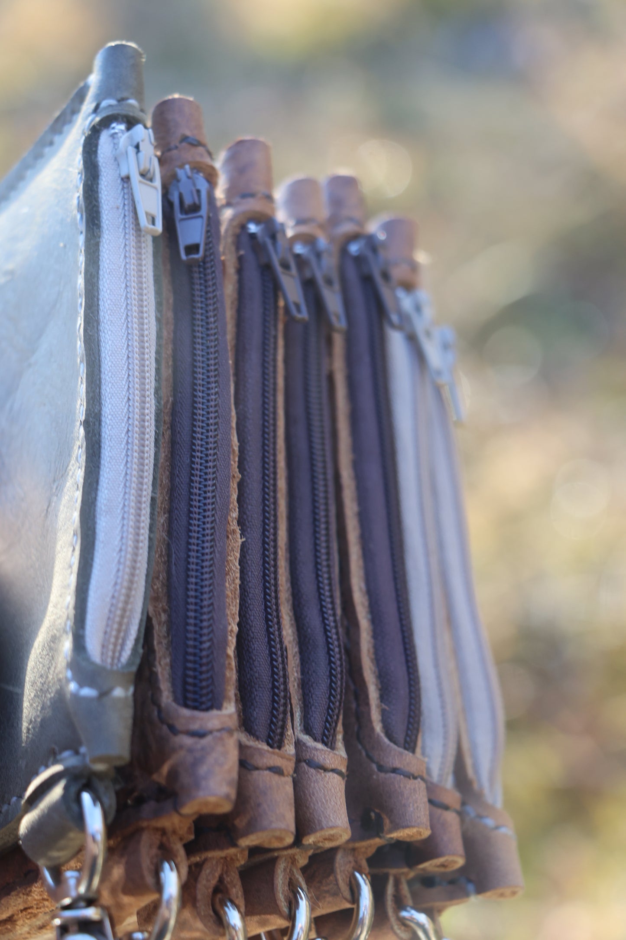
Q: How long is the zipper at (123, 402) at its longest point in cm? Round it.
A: That's around 9 centimeters.
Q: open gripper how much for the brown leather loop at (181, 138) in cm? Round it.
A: Around 1 centimeter, I'd say.
